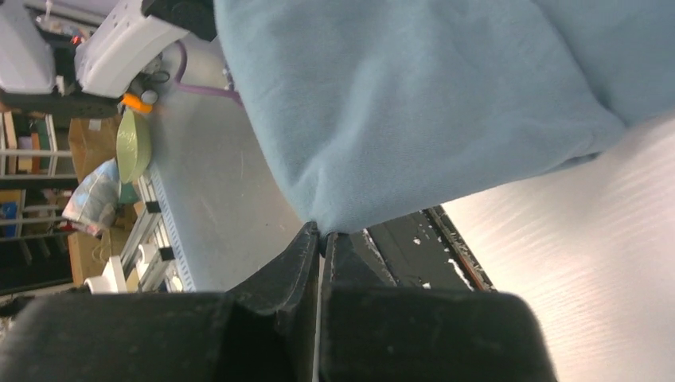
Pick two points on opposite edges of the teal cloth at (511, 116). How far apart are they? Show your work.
True size ~ 22.6 cm
Edges: (249, 116), (653, 116)
Apparent size = 653 - 249 = 404 px
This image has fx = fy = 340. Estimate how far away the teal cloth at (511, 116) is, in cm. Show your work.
Depth = focal length * true size / apparent size = 340 * 22.6 / 404 = 19.0 cm
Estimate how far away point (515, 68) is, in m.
0.20
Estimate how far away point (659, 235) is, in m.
0.19
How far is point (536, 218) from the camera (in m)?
0.24
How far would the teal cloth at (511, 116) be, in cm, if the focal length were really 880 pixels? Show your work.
Depth = focal length * true size / apparent size = 880 * 22.6 / 404 = 49.2 cm
